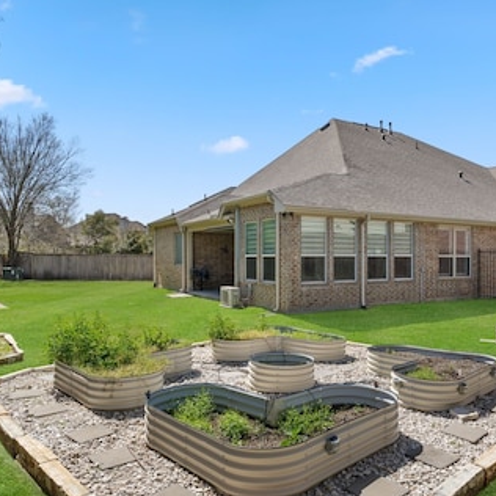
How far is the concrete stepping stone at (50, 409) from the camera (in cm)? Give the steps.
Edges: (28, 412), (67, 406)
Physical size ≈ 38.2 cm
Size in the image = √((67 − 28)² + (412 − 406)²) = 39 px
Focal length ≈ 480 px
Distance = focal length × physical size / size in the image = 480 × 38.2 / 39 = 470.2 cm
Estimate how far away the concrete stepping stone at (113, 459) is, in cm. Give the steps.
Edges: (92, 463), (132, 453)
Physical size ≈ 30.7 cm
Size in the image = √((132 − 92)² + (463 − 453)²) = 41 px
Distance = focal length × physical size / size in the image = 480 × 30.7 / 41 = 359.4 cm
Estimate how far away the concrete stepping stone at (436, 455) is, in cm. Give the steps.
Edges: (420, 448), (456, 462)
Physical size ≈ 29.8 cm
Size in the image = √((456 − 420)² + (462 − 448)²) = 39 px
Distance = focal length × physical size / size in the image = 480 × 29.8 / 39 = 366.8 cm
